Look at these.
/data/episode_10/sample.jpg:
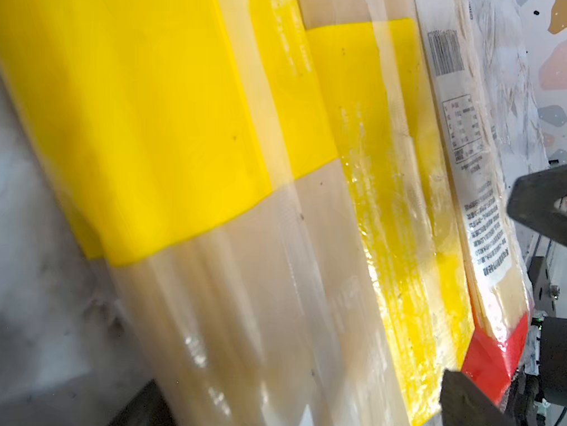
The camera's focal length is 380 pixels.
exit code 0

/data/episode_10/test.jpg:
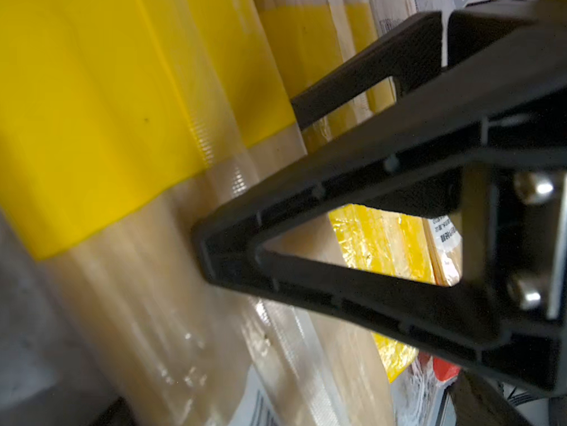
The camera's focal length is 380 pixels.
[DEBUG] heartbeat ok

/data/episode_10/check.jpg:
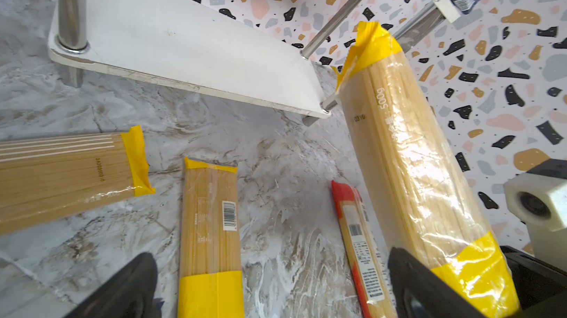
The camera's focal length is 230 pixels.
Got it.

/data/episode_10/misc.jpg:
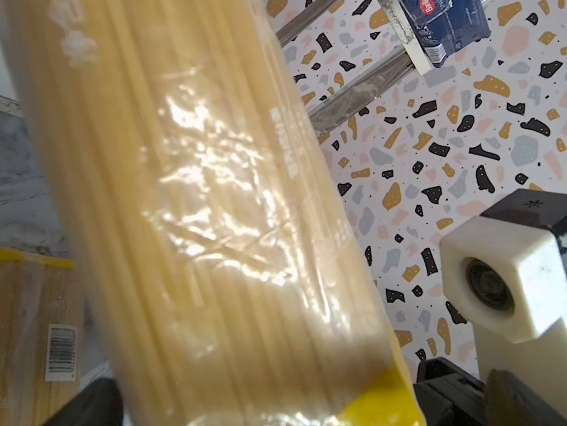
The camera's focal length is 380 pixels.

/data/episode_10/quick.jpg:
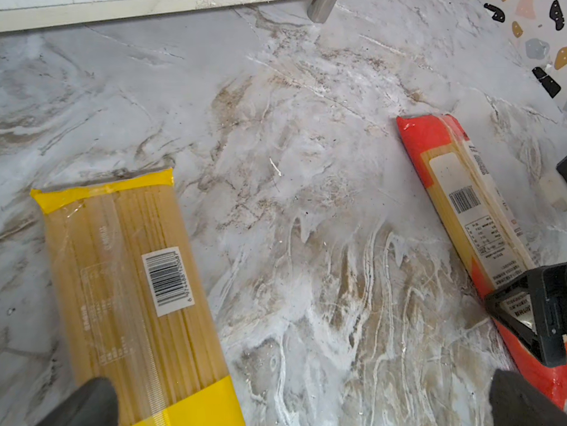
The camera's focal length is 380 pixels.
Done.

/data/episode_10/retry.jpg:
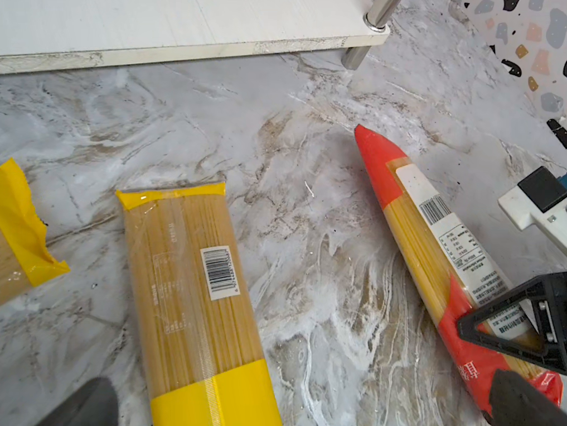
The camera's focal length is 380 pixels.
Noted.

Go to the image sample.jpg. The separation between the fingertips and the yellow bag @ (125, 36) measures 86mm.
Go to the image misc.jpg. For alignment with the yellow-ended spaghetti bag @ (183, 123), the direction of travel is left.
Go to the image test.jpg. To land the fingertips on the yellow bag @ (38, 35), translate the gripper 49mm to the left, 80mm up and 13mm forward.
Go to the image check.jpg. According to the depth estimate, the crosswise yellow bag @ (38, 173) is 231mm from the camera.
